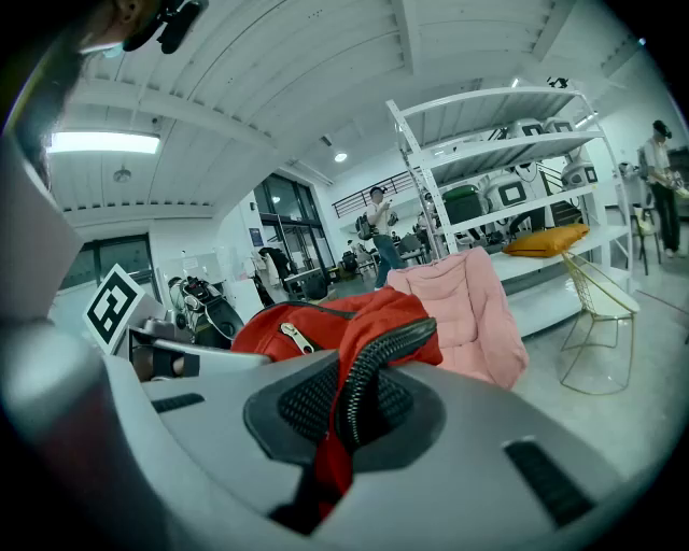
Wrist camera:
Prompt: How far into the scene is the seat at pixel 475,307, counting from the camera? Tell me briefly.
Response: Roughly 0.71 m.

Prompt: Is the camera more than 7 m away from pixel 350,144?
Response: no

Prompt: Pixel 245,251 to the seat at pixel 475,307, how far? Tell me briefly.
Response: I'd say 3.69 m.

